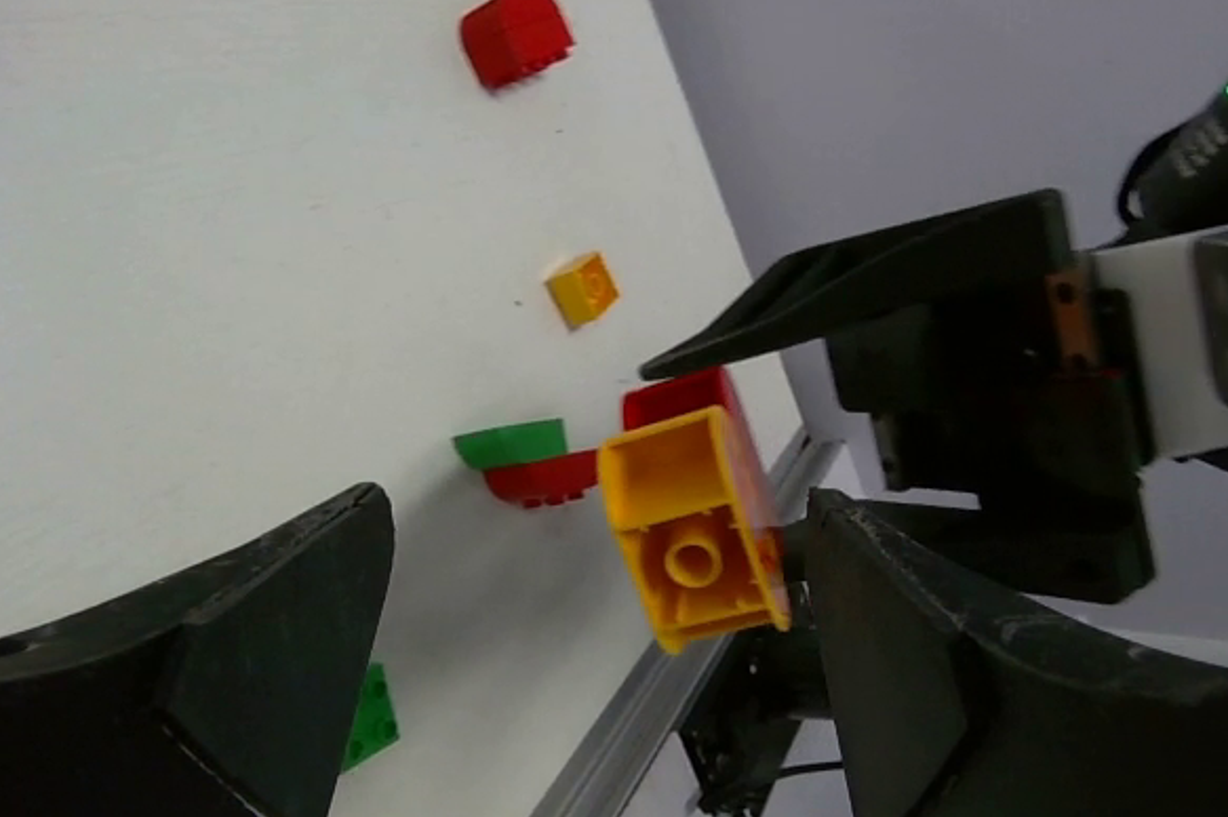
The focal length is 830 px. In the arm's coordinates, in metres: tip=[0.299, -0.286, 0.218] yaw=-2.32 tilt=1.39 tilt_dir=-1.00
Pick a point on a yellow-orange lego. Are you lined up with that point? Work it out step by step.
Yellow-orange lego: pixel (679, 479)
Going straight down, the gripper lands at: (85, 598)
Error right in the image ≈ 0.058 m
Error up in the image ≈ 0.023 m
Image right, in the arm's axes = (cos(yaw), sin(yaw)) = (cos(-2.32), sin(-2.32)) = (-0.681, -0.732)
Image up, in the arm's axes = (-sin(yaw), cos(yaw)) = (0.732, -0.681)
Move = error right × image right + error up × image up = 0.058 × (-0.681, -0.732) + 0.023 × (0.732, -0.681) = (-0.023, -0.058) m
New position = tip + move = (0.299, -0.286) + (-0.023, -0.058) = (0.276, -0.344) m
Length of the move = √((-0.023)² + (-0.058)²) = 0.062 m
Lined up (within 0.02 m)? 0.062 ≥ 0.02, so no
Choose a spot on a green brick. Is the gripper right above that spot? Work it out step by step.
Green brick: pixel (536, 441)
Going straight down, the gripper lands at: (85, 598)
Error right in the image ≈ 0.168 m
Error up in the image ≈ 0.095 m
Image right, in the arm's axes = (cos(yaw), sin(yaw)) = (cos(-2.32), sin(-2.32)) = (-0.681, -0.732)
Image up, in the arm's axes = (-sin(yaw), cos(yaw)) = (0.732, -0.681)
Move = error right × image right + error up × image up = 0.168 × (-0.681, -0.732) + 0.095 × (0.732, -0.681) = (-0.045, -0.188) m
New position = tip + move = (0.299, -0.286) + (-0.045, -0.188) = (0.254, -0.474) m
Length of the move = √((-0.045)² + (-0.188)²) = 0.193 m
Lined up (within 0.02 m)? 0.193 ≥ 0.02, so no
